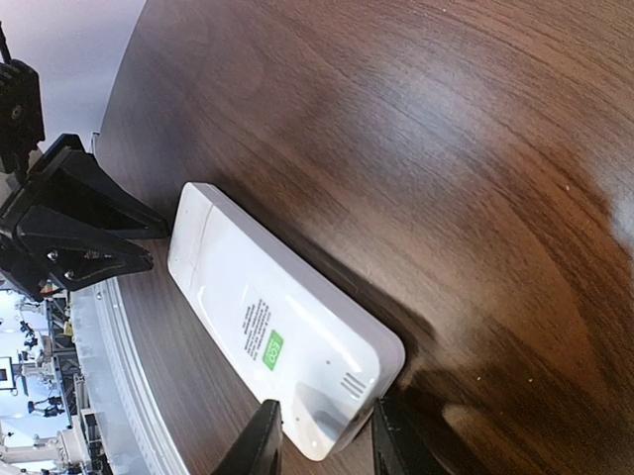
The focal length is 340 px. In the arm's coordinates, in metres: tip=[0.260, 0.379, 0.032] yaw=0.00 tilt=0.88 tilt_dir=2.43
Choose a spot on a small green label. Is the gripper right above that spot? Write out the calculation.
Small green label: pixel (275, 341)
Where the gripper would land: (330, 413)
Offset right in the image: about -0.023 m
Offset up in the image: about 0.020 m
Image right, in the arm's axes = (cos(yaw), sin(yaw)) = (cos(0.00), sin(0.00)) = (1.000, 0.000)
Image up, in the arm's axes = (-sin(yaw), cos(yaw)) = (0.000, 1.000)
Move = offset right * image right + offset up * image up = -0.023 * (1.000, 0.000) + 0.020 * (0.000, 1.000) = (-0.023, 0.020) m
Target = tip + move = (0.260, 0.379) + (-0.023, 0.020) = (0.237, 0.399) m
Distance to move = sqrt((-0.023)^2 + 0.020^2) = 0.030 m
Lined up (within 0.02 m)? 0.030 >= 0.02, so no
